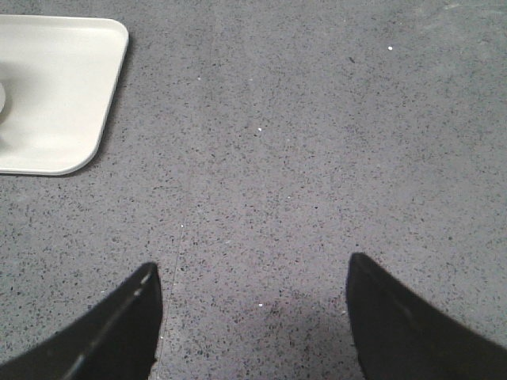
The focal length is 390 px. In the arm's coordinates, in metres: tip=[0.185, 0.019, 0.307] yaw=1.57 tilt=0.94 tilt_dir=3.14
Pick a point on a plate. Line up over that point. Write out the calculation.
Plate: pixel (60, 62)
Spot straight below the gripper: (264, 376)
Gap right in the picture ≈ -0.220 m
Gap up in the picture ≈ 0.322 m
Picture right, in the arm's axes = (cos(yaw), sin(yaw)) = (cos(1.57), sin(1.57)) = (0.001, 1.000)
Picture up, in the arm's axes = (-sin(yaw), cos(yaw)) = (-1.000, 0.001)
Move = gap right × picture right + gap up × picture up = -0.220 × (0.001, 1.000) + 0.322 × (-1.000, 0.001) = (-0.322, -0.220) m
New position = tip + move = (0.185, 0.019) + (-0.322, -0.220) = (-0.137, -0.201) m
Length of the move = √((-0.322)² + (-0.220)²) = 0.390 m
Lined up before moving (within 0.02 m)? 0.390 ≥ 0.02, so no
